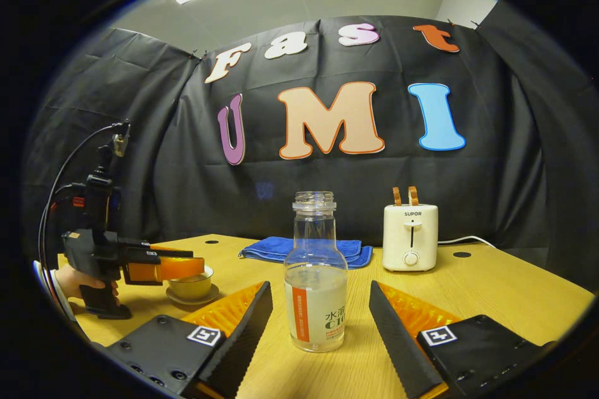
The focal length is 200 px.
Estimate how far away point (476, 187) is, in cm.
54.4
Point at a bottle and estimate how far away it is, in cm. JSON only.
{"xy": [315, 281], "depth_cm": 16.0}
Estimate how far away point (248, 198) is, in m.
0.780
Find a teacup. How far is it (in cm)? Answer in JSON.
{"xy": [192, 285], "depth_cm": 23.2}
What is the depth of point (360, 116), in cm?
64.5
